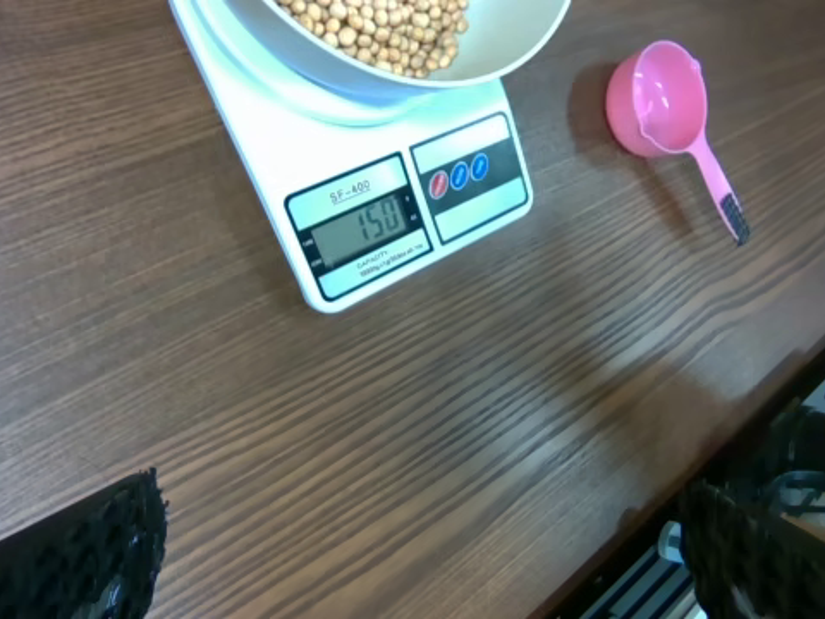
Which vertical adjustment, up or down in the camera picture, aims the jaws straight at the scoop at (659, 105)?

Up.

lateral/vertical alignment correction for the bowl at (513, 24)
Roughly is fine.

Right by 34 millimetres / up by 78 millimetres.

How far ahead of the fingertips is the scoop at (659, 105), measured along the gripper's pointing direction? Roughly is fine.

345 millimetres.

On which side, left or right, of the fingers is the grey display at (372, 224)?

Left.

The scoop at (659, 105) sits on which side of the fingers, left or right?

Right.

How far forward is the bowl at (513, 24), measured from the fingertips along where the gripper points? Roughly is fine.

207 millimetres.

Is the grey display at (372, 224) still farther away than 340 millimetres along the line the tool tip is pointing?

Nope.

